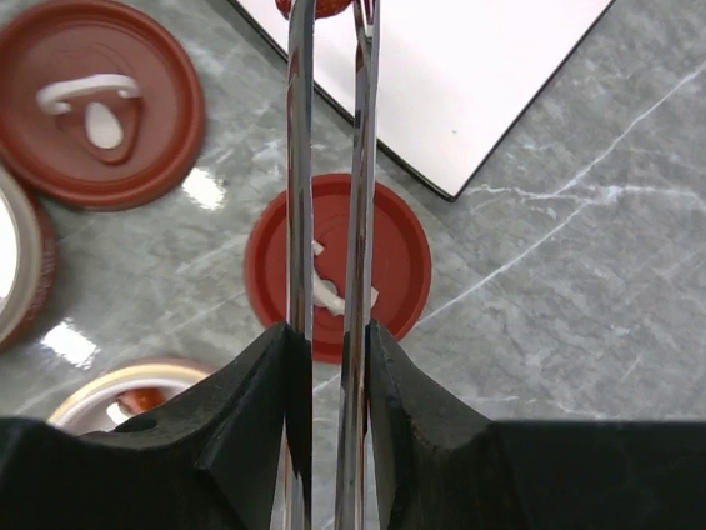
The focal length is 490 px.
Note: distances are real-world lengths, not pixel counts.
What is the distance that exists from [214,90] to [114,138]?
67mm

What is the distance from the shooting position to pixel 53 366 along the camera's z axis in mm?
269

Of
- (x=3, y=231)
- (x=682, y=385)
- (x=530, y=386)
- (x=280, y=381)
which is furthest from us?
(x=682, y=385)

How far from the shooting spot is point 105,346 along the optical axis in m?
0.28

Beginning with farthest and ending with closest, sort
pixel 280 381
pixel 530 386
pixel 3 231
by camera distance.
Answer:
1. pixel 530 386
2. pixel 3 231
3. pixel 280 381

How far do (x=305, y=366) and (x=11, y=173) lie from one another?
0.22 metres

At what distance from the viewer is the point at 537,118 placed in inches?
14.02

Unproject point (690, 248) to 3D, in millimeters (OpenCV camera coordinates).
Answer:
(266, -13, 389)

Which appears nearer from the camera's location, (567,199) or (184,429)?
(184,429)

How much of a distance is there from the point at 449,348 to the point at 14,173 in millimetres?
276

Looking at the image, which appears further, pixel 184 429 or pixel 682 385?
pixel 682 385

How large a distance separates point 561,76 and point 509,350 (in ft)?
0.67

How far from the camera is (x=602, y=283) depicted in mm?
366

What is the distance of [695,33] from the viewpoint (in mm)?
396

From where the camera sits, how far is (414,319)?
30.6 centimetres

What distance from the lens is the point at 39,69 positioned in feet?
0.85

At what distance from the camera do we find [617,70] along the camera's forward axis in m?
0.38

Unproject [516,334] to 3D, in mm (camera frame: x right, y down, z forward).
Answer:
(115, 49, 346)

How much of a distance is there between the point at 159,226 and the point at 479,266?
20.9 cm

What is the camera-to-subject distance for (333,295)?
0.915 ft

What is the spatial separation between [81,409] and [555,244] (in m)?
0.32

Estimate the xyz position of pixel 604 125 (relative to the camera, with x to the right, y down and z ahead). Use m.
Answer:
(0.188, -0.104, 0.371)

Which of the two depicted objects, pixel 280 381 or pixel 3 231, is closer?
pixel 280 381
